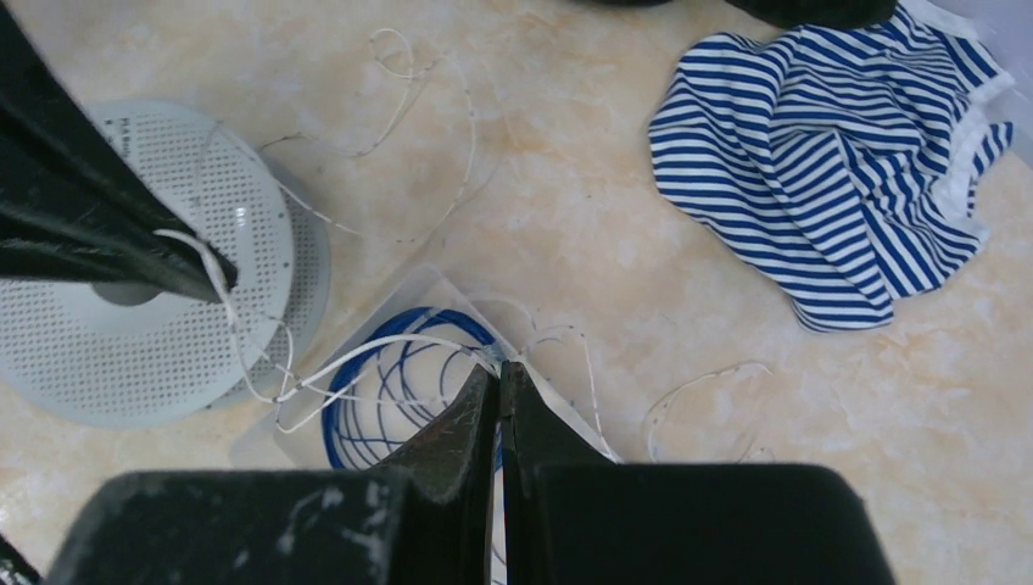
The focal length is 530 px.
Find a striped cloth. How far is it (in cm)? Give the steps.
Pixel: (826, 143)
Endpoints: (736, 35), (974, 255)
Size in pixels = sqrt((974 - 736)^2 + (255 - 35)^2) = 324 px
True size ≈ 21.7 cm
Distance = focal length * true size / size in pixels = 530 * 21.7 / 324 = 35.5 cm
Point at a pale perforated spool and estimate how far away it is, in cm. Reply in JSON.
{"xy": [119, 366], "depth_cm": 30.8}
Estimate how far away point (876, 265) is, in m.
0.340
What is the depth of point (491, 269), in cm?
38.1
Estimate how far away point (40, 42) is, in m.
0.390
